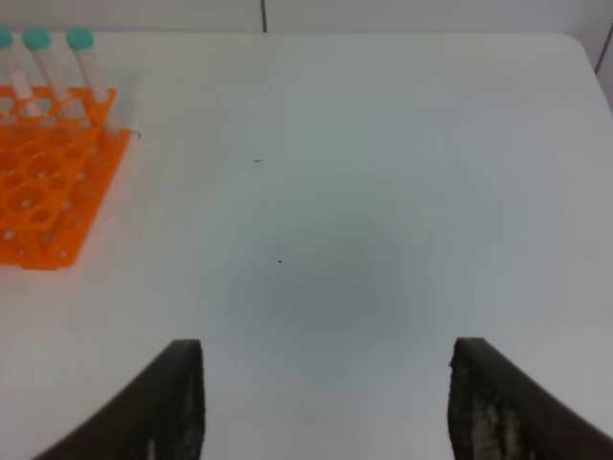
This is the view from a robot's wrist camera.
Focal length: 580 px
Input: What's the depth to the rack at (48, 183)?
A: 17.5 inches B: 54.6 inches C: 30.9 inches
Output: A
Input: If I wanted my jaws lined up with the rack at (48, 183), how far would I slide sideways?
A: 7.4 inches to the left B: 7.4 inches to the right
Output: A
